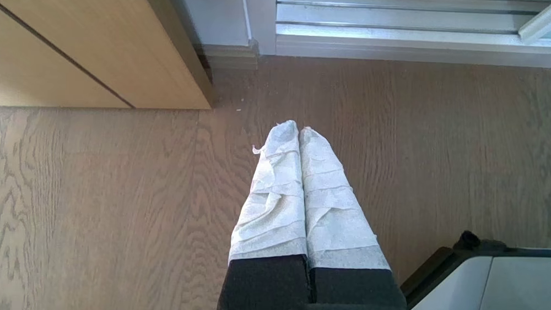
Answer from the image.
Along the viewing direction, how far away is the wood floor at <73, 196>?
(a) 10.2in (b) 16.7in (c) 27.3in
(c) 27.3in
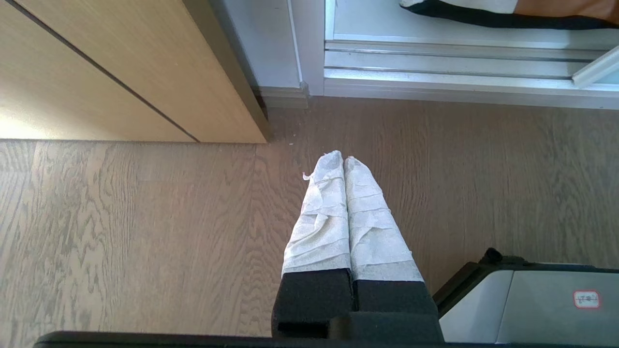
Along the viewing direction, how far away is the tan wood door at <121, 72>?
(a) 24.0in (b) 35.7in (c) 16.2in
(c) 16.2in
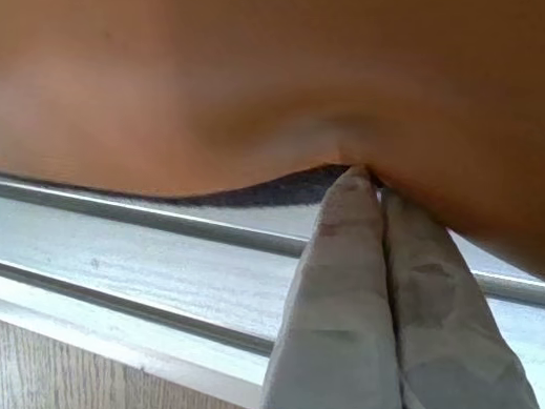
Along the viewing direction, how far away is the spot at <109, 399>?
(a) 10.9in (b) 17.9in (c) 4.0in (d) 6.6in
(b) 17.9in
